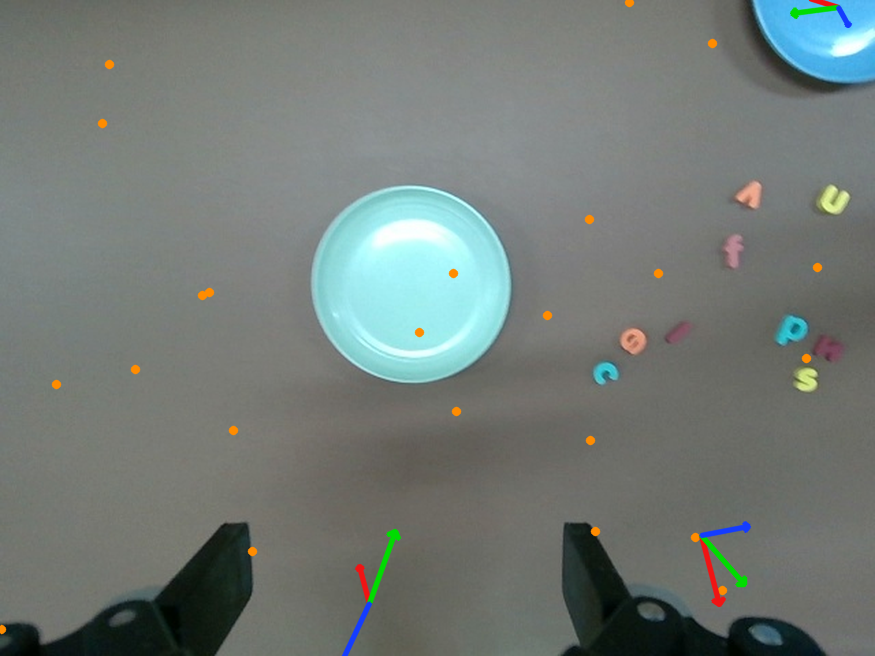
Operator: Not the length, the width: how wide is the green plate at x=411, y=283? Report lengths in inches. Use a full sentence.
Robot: Edge to edge, the green plate at x=411, y=283 spans 7.9 inches.
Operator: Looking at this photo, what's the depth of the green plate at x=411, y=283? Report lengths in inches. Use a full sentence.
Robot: The range from the camera to the green plate at x=411, y=283 is 21.6 inches.
